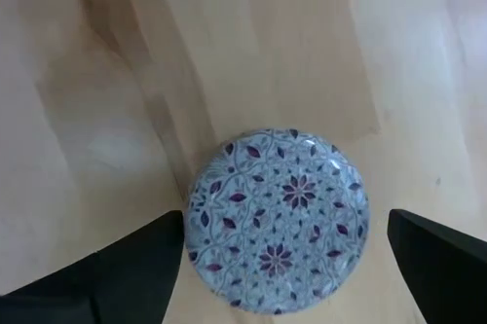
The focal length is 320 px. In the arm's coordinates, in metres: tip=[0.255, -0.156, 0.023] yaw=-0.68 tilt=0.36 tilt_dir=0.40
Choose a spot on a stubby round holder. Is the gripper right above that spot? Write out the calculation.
Stubby round holder: pixel (278, 221)
Spot straight below the gripper: (295, 227)
Error right in the picture ≈ -0.008 m
Error up in the picture ≈ 0.004 m
Picture right, in the arm's axes = (cos(yaw), sin(yaw)) = (cos(-0.68), sin(-0.68)) = (0.778, -0.629)
Picture up, in the arm's axes = (-sin(yaw), cos(yaw)) = (0.629, 0.778)
Move = error right · picture right + error up · picture up = -0.008 · (0.778, -0.629) + 0.004 · (0.629, 0.778) = (-0.004, 0.008) m
Target = tip + move = (0.255, -0.156) + (-0.004, 0.008) = (0.251, -0.148) m
Length of the move = √((-0.004)² + 0.008²) = 0.009 m
Lined up (within 0.02 m)? 0.009 < 0.02, so yes
